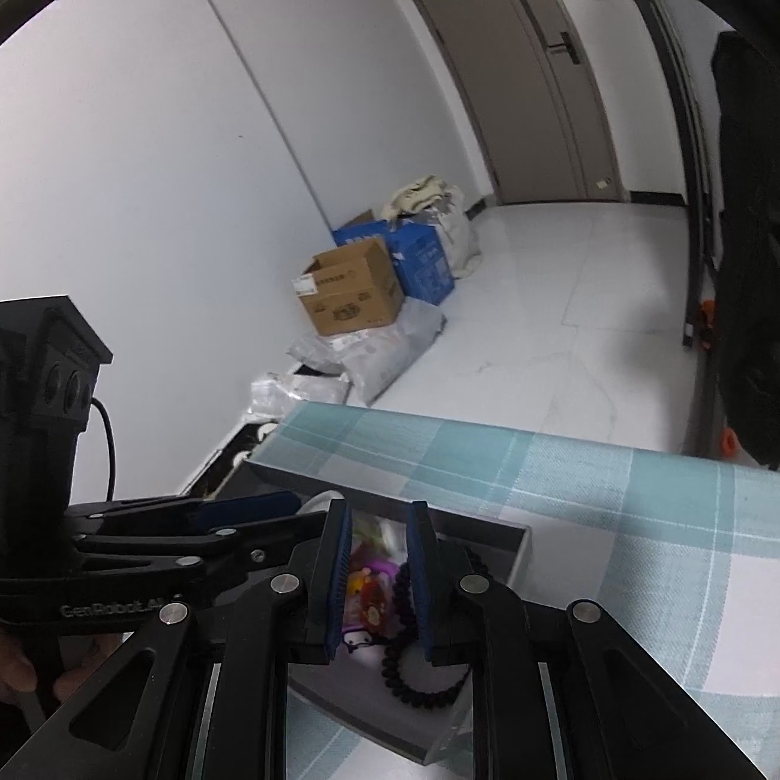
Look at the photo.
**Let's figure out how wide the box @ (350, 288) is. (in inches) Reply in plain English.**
It measures about 11.5in.

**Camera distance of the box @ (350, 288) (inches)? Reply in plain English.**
It's roughly 39.5in from the lens.

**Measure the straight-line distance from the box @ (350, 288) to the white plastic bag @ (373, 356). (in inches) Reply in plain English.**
Approximately 8.2in.

